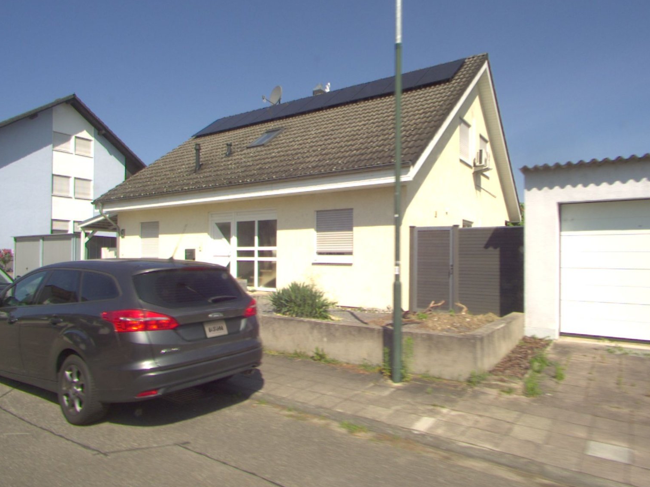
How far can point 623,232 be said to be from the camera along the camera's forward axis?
6575 mm

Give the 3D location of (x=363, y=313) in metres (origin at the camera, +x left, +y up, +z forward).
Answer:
(-0.81, -1.41, 8.78)

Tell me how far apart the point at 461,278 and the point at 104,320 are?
6652mm

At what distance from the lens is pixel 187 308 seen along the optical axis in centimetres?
403

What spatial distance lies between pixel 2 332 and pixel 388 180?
21.7ft

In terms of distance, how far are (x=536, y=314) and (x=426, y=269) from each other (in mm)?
2520

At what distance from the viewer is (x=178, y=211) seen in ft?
45.9

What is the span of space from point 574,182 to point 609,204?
677mm

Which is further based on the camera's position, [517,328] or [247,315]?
[517,328]

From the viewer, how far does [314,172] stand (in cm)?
991

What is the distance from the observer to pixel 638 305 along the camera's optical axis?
644 centimetres

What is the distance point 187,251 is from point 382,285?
6.84 m

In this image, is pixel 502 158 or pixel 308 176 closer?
pixel 308 176

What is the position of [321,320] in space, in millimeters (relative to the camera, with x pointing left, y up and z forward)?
(48, -1129, 6380)

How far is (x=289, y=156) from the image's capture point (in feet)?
38.4

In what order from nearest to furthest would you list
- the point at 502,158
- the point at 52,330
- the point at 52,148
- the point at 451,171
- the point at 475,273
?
the point at 52,330 → the point at 475,273 → the point at 451,171 → the point at 502,158 → the point at 52,148

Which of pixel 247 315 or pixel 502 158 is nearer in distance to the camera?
pixel 247 315

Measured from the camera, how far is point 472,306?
836 centimetres

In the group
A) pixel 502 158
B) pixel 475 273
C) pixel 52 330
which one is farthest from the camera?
pixel 502 158

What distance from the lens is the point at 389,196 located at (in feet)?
30.9

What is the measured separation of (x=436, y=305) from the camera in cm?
873

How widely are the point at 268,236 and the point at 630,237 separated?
8469 millimetres

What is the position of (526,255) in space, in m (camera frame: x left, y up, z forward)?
(-3.57, -0.21, 7.21)
